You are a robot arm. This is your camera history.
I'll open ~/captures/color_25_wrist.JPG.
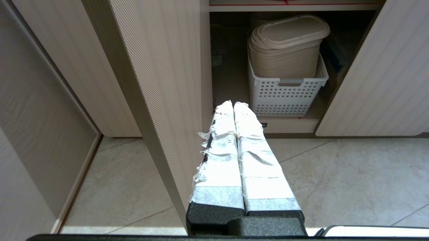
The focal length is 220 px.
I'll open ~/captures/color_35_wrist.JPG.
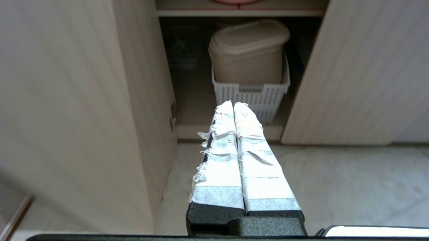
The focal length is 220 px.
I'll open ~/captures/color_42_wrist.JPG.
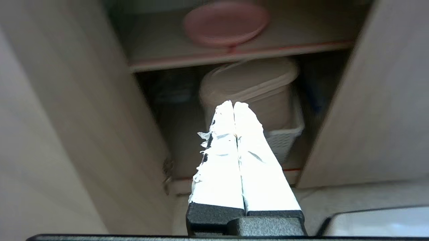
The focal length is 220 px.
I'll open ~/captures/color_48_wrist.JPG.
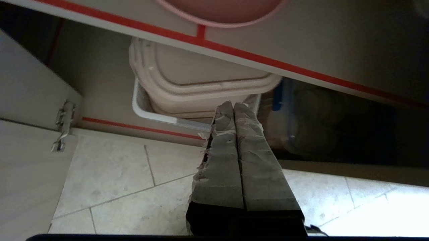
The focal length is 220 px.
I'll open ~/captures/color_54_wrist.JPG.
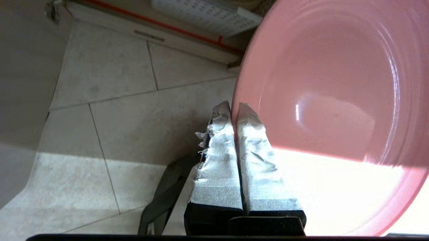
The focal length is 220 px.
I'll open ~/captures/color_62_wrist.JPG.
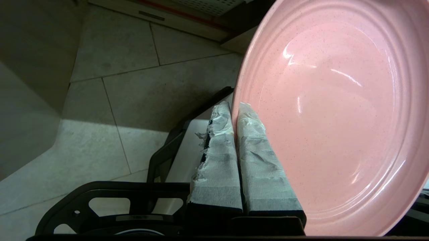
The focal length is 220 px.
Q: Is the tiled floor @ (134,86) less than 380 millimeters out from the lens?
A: no
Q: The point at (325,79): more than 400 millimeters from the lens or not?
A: no
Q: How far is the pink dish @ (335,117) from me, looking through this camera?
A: 172 millimeters
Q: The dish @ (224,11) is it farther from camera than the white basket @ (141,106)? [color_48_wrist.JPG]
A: no
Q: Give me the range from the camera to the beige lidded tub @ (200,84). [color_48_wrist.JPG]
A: 337 millimeters
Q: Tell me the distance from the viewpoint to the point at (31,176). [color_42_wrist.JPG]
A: 228 millimeters
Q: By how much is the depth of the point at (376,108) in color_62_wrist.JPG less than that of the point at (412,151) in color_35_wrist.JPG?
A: 666 millimeters
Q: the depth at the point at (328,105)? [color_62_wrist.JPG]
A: 169 millimeters
